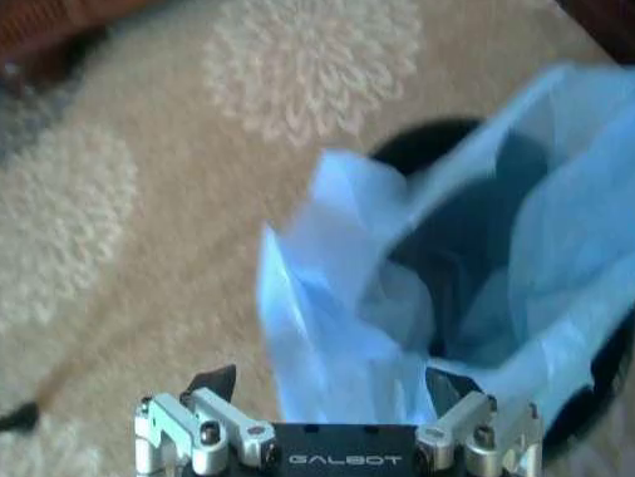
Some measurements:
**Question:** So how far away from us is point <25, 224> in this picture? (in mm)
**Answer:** 700 millimetres

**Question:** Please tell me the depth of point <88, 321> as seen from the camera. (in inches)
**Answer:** 23.7 inches

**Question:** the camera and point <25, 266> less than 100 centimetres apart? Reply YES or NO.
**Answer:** YES

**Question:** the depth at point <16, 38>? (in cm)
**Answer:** 74.0 centimetres

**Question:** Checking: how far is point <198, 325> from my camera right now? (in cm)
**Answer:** 58.0 centimetres

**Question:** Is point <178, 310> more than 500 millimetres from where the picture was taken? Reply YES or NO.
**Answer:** YES

